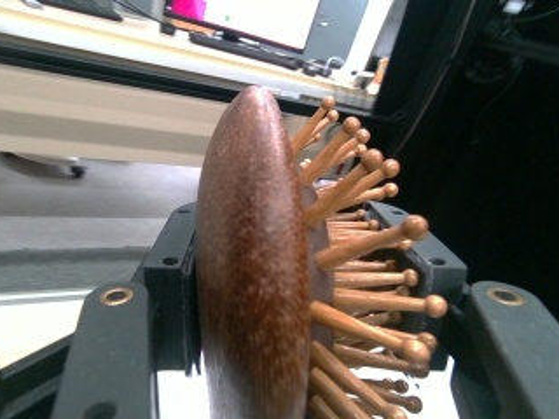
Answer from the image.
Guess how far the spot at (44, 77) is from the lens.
105.6 centimeters

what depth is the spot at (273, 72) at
136.1 centimeters

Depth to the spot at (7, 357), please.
30.1 centimeters

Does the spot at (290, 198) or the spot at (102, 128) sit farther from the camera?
the spot at (102, 128)

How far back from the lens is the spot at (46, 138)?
115.6 centimeters

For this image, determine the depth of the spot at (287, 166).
7.3 centimeters

